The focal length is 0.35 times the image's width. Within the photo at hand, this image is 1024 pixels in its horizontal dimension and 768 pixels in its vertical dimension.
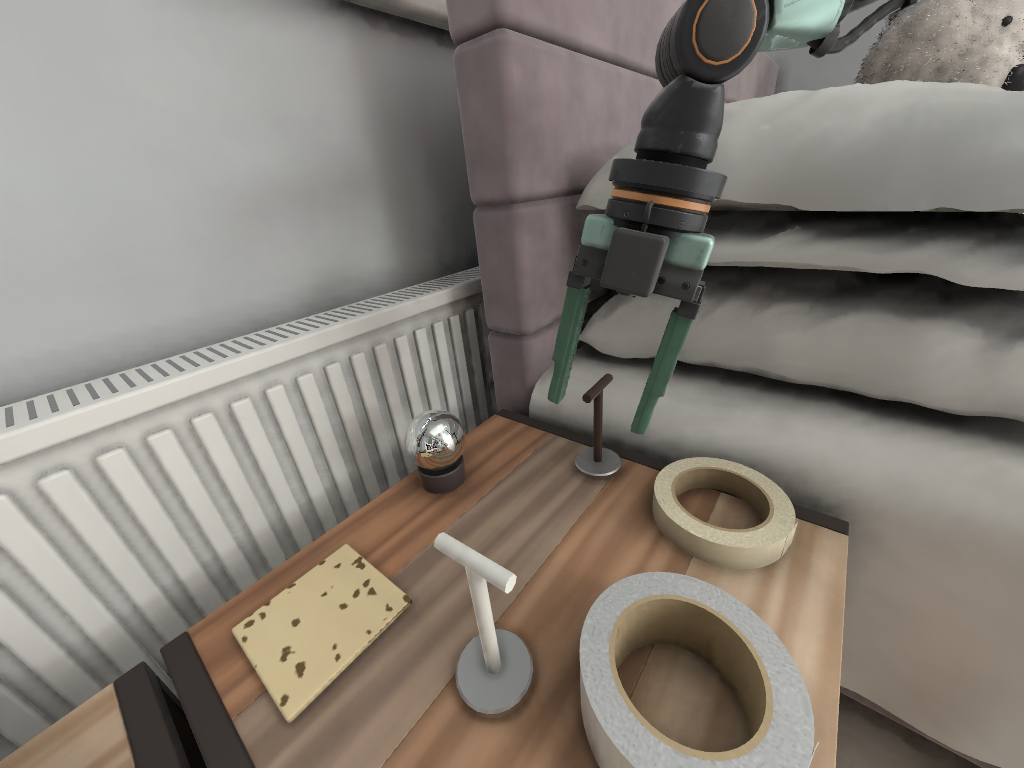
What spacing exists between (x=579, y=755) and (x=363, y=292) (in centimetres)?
56.9

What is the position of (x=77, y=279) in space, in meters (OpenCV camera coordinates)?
(-0.404, -0.097, 0.363)

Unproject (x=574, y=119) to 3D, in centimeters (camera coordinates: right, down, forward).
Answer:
(8.0, -33.8, 50.0)

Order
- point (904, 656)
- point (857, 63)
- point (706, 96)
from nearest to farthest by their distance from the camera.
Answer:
1. point (706, 96)
2. point (904, 656)
3. point (857, 63)

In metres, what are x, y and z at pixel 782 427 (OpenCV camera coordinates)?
(0.276, 0.044, 0.399)

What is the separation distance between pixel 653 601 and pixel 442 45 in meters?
0.77

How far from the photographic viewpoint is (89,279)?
1.210 feet

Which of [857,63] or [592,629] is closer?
[592,629]

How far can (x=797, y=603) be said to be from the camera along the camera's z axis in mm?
286

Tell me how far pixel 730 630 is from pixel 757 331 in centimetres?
33.3

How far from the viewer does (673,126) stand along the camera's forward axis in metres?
0.22

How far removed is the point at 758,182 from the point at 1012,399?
0.29 metres

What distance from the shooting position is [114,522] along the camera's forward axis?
0.34m

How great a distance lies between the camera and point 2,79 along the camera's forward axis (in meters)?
0.31

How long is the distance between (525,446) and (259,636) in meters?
0.31

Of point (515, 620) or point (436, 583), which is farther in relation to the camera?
point (436, 583)

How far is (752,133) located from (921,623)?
50.1cm

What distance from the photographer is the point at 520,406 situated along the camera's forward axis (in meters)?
0.59

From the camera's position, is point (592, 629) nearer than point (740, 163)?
Yes

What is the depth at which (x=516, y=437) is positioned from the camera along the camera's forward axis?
510 mm

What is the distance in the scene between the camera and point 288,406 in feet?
1.42

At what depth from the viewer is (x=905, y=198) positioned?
329 millimetres

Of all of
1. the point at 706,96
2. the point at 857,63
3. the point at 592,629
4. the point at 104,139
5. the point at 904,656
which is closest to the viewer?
the point at 706,96
